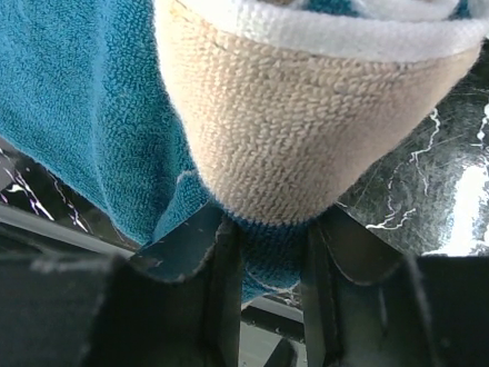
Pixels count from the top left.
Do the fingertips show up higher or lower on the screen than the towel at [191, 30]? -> lower
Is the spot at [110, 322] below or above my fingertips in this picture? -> below
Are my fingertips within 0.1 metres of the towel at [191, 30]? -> yep
